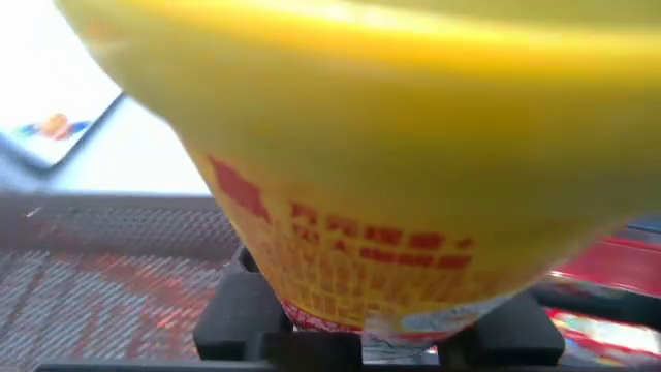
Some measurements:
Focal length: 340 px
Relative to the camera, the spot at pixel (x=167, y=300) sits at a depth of 0.341 meters.
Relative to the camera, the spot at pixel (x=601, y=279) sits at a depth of 0.235 meters.
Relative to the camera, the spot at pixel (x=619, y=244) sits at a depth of 0.221 meters.
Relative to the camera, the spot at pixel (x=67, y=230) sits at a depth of 0.353 meters.
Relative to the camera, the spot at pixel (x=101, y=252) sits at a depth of 0.370 meters.
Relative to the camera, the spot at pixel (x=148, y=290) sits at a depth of 0.348 meters.
